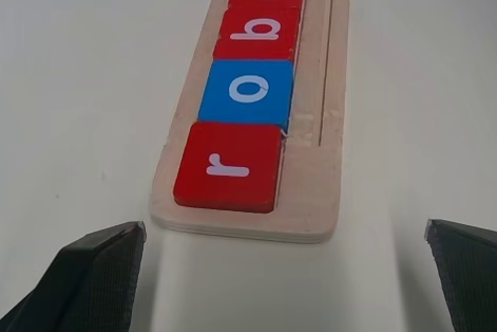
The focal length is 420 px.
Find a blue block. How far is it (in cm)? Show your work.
Position in the image: (247, 90)
Opposite edges: (206, 86), (291, 96)
Apparent size = sqrt((291 - 206)**2 + (96 - 86)**2) = 86 px
Physical size ~ 3.1 cm
Depth = focal length * physical size / apparent size = 420 * 3.1 / 86 = 15.1 cm
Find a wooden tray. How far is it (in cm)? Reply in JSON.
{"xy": [303, 217], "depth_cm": 12.5}
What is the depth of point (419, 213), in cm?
12.8
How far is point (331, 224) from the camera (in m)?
0.123
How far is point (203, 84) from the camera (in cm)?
15.9
